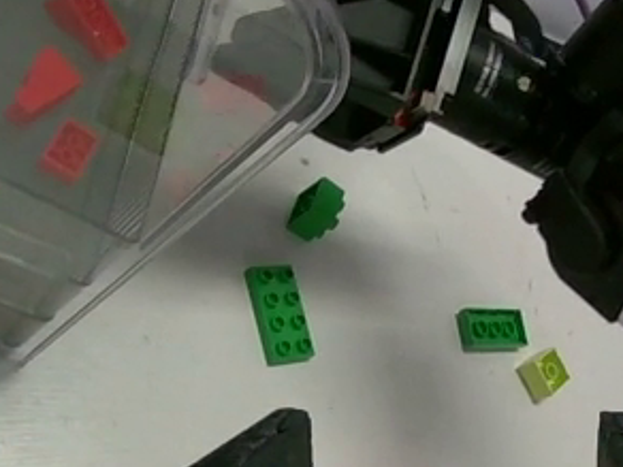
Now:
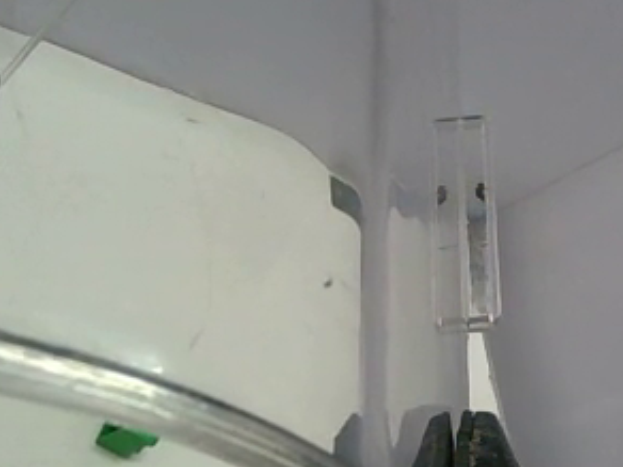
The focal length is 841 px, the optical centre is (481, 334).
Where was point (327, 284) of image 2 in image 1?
hidden
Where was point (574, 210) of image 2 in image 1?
out of view
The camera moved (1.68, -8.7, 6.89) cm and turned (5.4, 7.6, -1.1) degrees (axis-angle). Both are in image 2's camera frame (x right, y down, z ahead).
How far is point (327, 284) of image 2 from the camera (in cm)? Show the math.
Match in image 1: hidden, so can't triangulate
Depth by eye ~ 63.1 cm
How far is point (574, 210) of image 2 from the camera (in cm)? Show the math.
Match in image 1: out of view, so can't triangulate
Depth by eye ~ 87.1 cm
